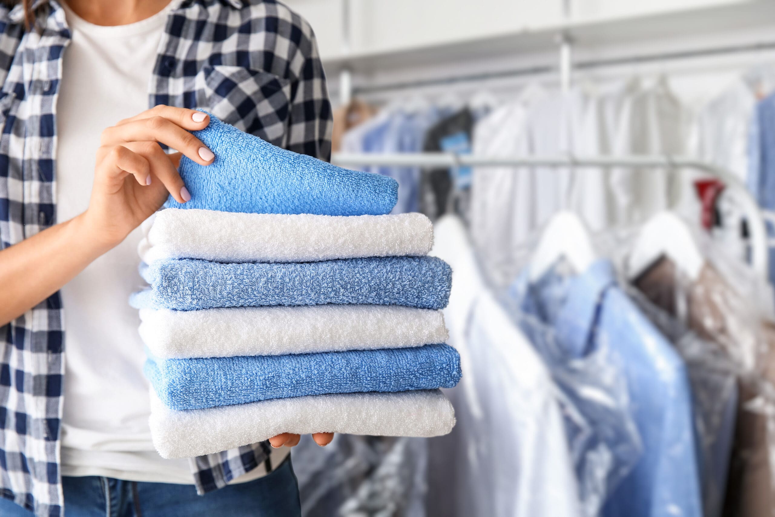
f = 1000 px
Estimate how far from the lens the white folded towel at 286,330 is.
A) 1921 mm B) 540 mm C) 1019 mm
C) 1019 mm
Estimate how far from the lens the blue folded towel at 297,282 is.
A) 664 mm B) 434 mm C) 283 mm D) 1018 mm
D) 1018 mm
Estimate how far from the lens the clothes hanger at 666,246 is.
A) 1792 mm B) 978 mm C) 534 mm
A) 1792 mm
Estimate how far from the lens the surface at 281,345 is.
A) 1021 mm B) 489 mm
A) 1021 mm
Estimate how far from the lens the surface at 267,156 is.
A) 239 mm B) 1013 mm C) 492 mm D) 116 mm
B) 1013 mm
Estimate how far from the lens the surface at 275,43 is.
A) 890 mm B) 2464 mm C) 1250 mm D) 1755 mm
C) 1250 mm
